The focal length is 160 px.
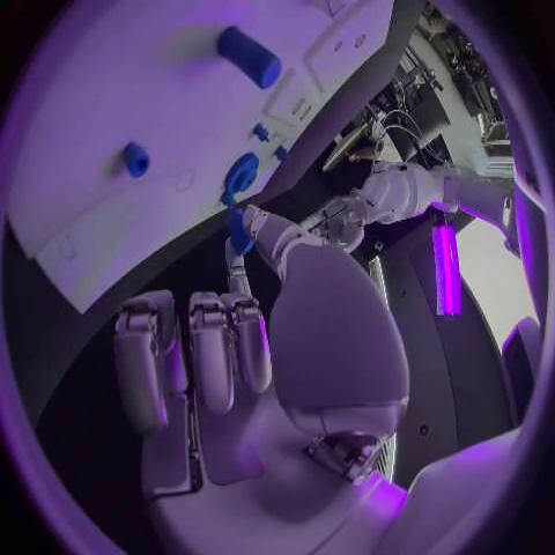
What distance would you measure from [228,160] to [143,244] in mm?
129

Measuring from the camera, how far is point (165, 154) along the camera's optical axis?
0.087m

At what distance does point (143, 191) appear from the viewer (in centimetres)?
9.3

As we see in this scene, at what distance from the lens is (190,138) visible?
0.094 m

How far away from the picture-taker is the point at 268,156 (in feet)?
0.816

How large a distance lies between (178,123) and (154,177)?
41 mm

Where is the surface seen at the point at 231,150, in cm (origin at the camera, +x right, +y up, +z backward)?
(-5.0, 12.0, -15.7)

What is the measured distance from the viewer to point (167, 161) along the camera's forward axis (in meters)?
0.093

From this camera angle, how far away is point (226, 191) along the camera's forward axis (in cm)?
21.7

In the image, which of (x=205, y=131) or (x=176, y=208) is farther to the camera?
(x=176, y=208)

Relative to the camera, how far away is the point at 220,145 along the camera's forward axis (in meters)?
0.133

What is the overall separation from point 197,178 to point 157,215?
0.174 feet

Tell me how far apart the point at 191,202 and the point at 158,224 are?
47mm

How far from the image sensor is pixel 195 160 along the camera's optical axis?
12.2 cm

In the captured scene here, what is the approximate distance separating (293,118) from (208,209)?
171 mm

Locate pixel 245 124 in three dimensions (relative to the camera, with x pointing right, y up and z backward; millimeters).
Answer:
(-30, 133, -136)

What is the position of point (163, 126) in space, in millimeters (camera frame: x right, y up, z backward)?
(-73, 80, -68)

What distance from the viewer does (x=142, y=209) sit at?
0.105 m

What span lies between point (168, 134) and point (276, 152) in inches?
8.55
